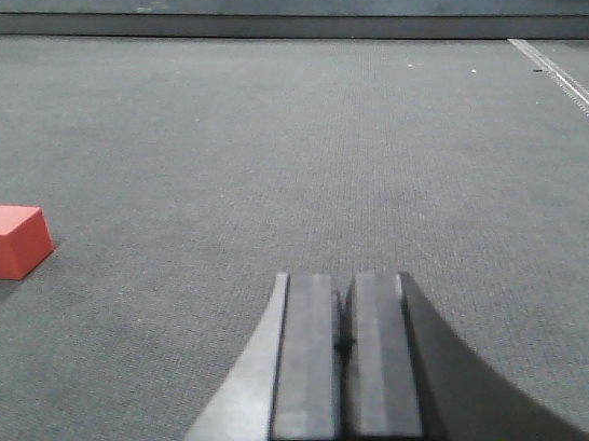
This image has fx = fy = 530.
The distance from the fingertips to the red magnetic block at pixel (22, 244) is 30.0 cm.
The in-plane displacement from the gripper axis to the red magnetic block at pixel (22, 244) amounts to 19.9 cm to the left and 9.9 cm down.
